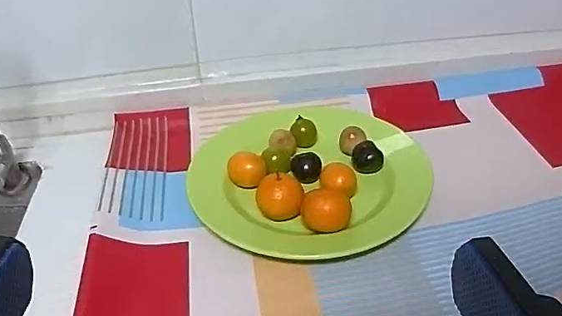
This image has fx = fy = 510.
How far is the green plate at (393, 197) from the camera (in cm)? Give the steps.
True size ≈ 21.5 cm
Opposite edges: (186, 183), (432, 183)
Apparent size = 432 − 186 = 246 px
Distance from the camera = focal length × true size ÷ apparent size = 510 × 21.5 ÷ 246 = 44.6 cm
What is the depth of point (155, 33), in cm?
55.1
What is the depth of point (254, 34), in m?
0.56
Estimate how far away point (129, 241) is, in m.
0.40
